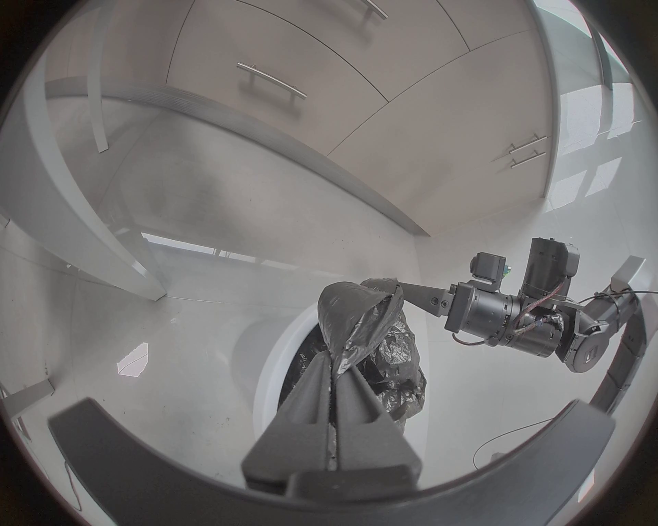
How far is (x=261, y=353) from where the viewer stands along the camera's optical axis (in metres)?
0.330

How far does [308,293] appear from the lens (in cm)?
45.6

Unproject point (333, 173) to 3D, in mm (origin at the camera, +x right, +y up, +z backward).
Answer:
(16, 332, -612)

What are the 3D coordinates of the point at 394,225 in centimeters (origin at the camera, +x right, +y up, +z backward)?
(35.4, 20.7, -91.6)

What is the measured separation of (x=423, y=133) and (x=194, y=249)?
0.622m

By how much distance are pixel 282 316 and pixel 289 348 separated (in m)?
0.286

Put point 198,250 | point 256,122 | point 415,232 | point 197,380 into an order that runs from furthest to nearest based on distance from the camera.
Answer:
point 415,232
point 256,122
point 198,250
point 197,380

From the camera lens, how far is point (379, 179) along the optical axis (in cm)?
58.1

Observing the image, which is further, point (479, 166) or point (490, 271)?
point (479, 166)

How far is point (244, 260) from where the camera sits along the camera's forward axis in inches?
14.25

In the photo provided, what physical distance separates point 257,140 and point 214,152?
149 mm

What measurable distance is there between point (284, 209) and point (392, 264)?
0.544m

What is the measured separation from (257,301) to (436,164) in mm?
656

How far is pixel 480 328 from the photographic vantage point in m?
0.143

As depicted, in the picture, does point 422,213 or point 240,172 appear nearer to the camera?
point 240,172

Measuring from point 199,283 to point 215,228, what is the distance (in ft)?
0.395

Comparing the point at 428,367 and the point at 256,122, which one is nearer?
the point at 256,122

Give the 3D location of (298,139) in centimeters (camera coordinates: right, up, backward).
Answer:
(-8.4, 33.7, -41.7)

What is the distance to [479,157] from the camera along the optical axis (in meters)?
0.405

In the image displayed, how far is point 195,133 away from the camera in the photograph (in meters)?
0.324

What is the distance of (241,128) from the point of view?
1.308 ft

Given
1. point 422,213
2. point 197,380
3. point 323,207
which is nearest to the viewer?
point 197,380

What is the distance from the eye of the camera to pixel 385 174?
55.1 cm
